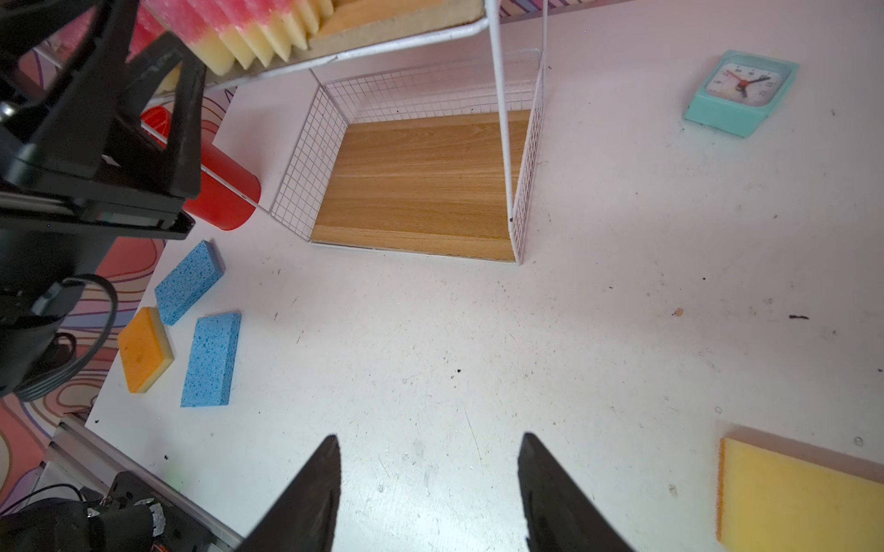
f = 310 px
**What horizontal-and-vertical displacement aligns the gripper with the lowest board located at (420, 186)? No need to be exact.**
left 0 millimeters, up 1 millimeter

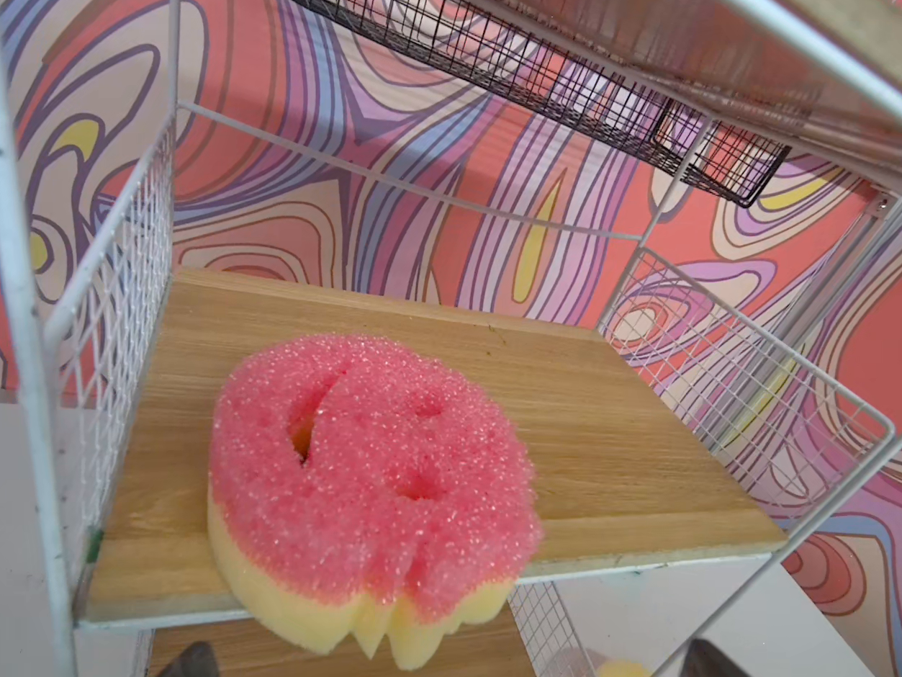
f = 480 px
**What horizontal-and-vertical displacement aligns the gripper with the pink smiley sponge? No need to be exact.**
left 21 millimeters, up 8 millimeters

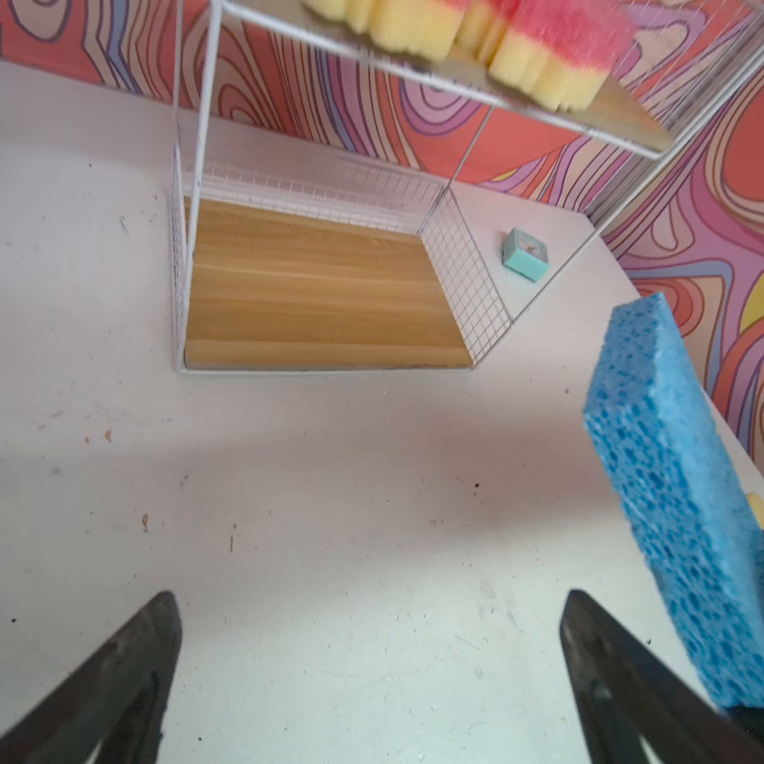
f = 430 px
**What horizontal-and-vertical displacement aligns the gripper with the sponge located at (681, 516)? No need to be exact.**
right 73 millimeters, up 16 millimeters

